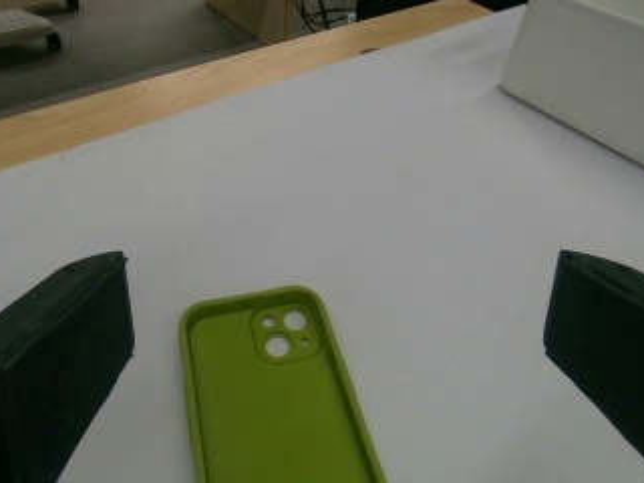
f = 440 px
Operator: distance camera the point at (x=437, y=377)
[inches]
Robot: ~9.0 in
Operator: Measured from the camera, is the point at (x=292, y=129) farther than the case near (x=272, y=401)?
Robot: yes
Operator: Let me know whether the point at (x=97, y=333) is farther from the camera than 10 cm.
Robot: no
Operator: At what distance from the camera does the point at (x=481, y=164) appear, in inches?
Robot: ~14.0 in
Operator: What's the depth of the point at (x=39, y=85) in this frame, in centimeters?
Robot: ~141.2 cm
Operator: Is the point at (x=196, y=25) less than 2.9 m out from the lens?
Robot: yes
